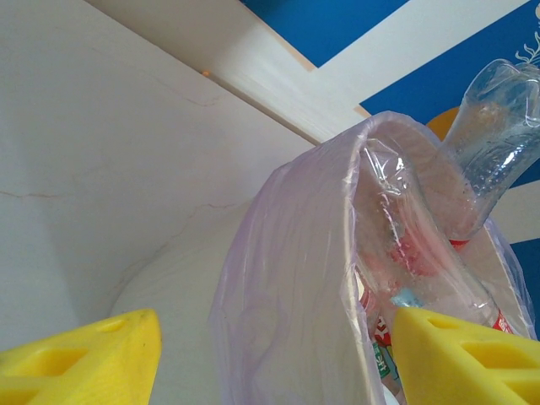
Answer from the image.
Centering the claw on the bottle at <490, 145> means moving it 0.141 m right and 0.012 m up.
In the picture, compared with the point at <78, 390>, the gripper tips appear higher.
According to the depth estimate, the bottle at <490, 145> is 0.214 m from the camera.
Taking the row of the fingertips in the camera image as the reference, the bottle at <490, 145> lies above it.
